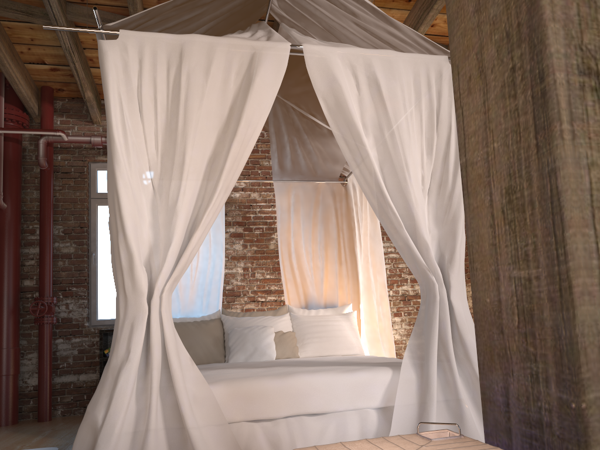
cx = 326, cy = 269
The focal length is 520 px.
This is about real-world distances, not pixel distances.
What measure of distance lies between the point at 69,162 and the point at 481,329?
562 centimetres

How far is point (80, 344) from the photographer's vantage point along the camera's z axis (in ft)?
17.5

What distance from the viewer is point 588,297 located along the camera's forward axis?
0.74 metres

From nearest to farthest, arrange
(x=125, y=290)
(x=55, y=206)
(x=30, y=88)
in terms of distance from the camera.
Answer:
(x=125, y=290) → (x=30, y=88) → (x=55, y=206)

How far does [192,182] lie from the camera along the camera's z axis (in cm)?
231

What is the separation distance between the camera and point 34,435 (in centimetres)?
422

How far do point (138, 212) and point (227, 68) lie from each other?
802 mm

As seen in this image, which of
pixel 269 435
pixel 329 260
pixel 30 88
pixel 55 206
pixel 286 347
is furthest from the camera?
pixel 55 206

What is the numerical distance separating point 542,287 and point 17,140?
5.74m

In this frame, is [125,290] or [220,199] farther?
[220,199]

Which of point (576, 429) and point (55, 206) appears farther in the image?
point (55, 206)

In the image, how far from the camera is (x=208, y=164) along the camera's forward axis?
7.88 feet

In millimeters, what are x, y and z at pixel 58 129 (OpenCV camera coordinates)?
(-2594, -1357, 5013)

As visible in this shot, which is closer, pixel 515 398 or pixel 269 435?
pixel 515 398

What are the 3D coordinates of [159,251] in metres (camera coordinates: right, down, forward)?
(-0.74, -0.08, 2.30)

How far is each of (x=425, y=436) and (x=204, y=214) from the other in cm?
160

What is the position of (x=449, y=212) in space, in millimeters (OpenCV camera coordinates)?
(620, -289, 2603)

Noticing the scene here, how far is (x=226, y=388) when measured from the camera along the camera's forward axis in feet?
7.81

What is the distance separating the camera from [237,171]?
2.44 meters

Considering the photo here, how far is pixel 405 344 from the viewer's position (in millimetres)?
6186

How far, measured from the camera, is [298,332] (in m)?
4.35

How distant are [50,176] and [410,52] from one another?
403 cm

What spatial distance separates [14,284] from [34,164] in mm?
1319
